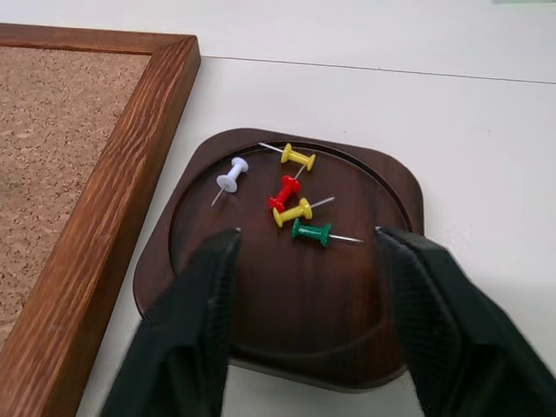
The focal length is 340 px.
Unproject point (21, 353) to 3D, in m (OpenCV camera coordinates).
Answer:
(-0.067, 0.038, 0.089)

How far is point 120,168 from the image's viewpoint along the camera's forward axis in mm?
126

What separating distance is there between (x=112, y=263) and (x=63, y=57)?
0.414 feet

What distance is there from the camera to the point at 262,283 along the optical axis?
0.108 metres

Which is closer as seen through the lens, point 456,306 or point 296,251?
point 456,306

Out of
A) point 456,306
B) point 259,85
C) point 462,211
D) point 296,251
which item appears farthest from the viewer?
point 259,85

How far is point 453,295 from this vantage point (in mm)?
65

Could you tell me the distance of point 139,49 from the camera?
0.175 metres

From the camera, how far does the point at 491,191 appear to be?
144 mm

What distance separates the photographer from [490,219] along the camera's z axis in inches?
5.32

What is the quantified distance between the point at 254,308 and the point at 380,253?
0.043m

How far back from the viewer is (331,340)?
9.7 centimetres

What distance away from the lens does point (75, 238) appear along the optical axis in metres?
0.109

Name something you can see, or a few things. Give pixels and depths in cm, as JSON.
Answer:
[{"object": "tray", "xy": [287, 287], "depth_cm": 10.7}]

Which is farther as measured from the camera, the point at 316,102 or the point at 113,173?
the point at 316,102

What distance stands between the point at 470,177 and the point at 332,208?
69 mm

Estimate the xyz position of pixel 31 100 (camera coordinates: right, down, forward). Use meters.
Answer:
(-0.109, -0.049, 0.152)
